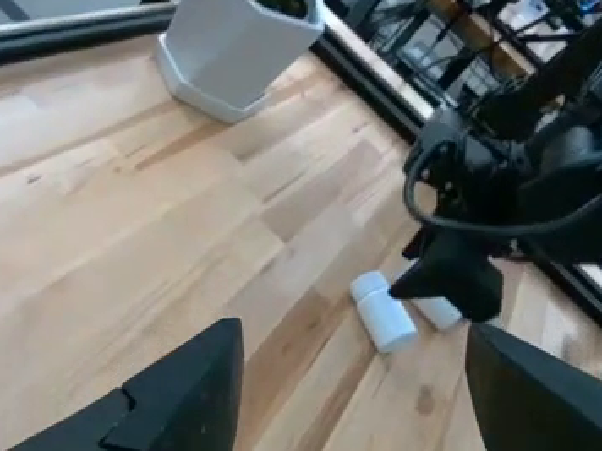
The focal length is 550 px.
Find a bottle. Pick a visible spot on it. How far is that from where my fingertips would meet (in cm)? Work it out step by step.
Where the fingertips would meet: at (364, 351), depth: about 11.0 cm
Bottle: at (386, 320), depth: about 50.6 cm
Ahead = object depth - fingertip depth = 50.6 - 11.0 = 39.6 cm
Right of the fingertips: about 5.7 cm
Down from the fingertips: about 4.0 cm
Total distance = sqrt(ahead^2 + right^2 + down^2) = sqrt(39.6^2 + 5.7^2 + 4.0^2) = 40.2 cm
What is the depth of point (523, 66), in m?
1.659
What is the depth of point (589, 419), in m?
0.067
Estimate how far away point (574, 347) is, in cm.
75.1
